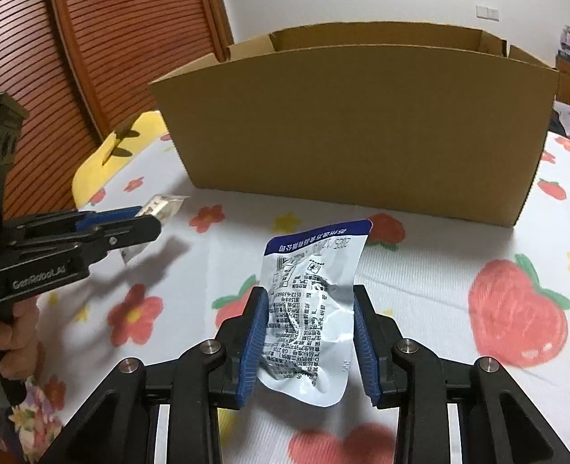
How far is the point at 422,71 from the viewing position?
11.5cm

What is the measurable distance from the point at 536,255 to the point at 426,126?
0.405ft

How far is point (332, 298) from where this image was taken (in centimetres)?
10.8

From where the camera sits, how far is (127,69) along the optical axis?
694mm

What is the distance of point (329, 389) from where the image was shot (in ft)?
0.307

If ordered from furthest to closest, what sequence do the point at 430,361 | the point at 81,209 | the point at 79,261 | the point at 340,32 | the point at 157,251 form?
the point at 81,209 > the point at 340,32 > the point at 157,251 > the point at 79,261 > the point at 430,361

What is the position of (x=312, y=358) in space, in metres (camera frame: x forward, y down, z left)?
(0.099, 0.049, -0.010)

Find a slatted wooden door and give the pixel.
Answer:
(44,37)

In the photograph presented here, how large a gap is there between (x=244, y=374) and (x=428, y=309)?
0.375 ft

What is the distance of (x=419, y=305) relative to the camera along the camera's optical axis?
0.142m

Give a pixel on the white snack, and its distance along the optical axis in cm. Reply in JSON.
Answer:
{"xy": [164, 205], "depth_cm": 18.5}

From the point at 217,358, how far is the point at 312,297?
0.160 ft

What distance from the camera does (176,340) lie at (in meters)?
0.161

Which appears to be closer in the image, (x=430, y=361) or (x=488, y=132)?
(x=430, y=361)

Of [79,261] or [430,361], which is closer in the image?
[430,361]

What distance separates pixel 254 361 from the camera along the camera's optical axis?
8.6 cm

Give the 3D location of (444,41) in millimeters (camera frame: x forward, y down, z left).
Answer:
(242, -237, -194)

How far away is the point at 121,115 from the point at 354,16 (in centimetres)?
167.3

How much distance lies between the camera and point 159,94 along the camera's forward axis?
0.668 ft
